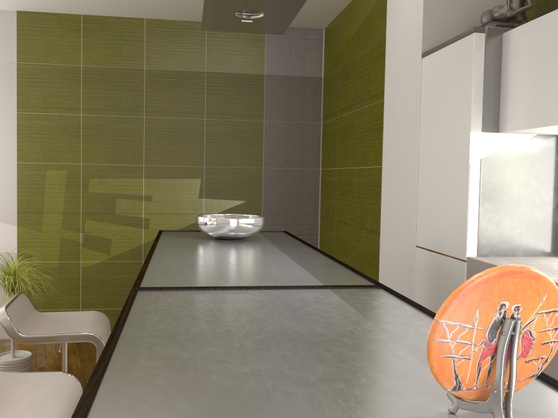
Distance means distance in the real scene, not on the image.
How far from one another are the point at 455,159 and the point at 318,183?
251 centimetres

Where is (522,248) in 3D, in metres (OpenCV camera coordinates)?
(1.09, 0.18, 2.50)

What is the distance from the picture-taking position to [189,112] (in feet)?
15.7

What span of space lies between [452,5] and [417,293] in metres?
1.54

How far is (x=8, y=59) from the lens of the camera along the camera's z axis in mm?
4519

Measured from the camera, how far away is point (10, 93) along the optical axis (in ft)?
14.9

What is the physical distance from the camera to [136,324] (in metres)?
1.06

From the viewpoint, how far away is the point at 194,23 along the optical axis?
476 centimetres

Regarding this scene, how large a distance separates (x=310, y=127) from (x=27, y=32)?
2.52m

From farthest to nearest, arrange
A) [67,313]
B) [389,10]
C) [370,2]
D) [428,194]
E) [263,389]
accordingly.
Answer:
[370,2] > [389,10] > [428,194] > [67,313] > [263,389]

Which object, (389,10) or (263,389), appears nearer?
(263,389)

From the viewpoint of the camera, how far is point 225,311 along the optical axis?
1182 millimetres

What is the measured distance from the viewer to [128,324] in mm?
1056

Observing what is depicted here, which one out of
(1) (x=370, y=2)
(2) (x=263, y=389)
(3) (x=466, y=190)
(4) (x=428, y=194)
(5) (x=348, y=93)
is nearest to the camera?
(2) (x=263, y=389)

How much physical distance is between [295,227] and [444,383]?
171 inches

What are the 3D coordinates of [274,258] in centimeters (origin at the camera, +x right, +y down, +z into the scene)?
(-2, 18, 196)

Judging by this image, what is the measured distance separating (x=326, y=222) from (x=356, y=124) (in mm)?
1104

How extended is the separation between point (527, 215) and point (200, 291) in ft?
5.67

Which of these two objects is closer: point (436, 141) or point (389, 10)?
point (436, 141)

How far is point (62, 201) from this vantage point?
466cm

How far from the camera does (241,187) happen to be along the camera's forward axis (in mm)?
4911

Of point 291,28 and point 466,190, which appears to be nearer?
point 466,190

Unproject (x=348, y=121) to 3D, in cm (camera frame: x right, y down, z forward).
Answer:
(53, -67, 419)
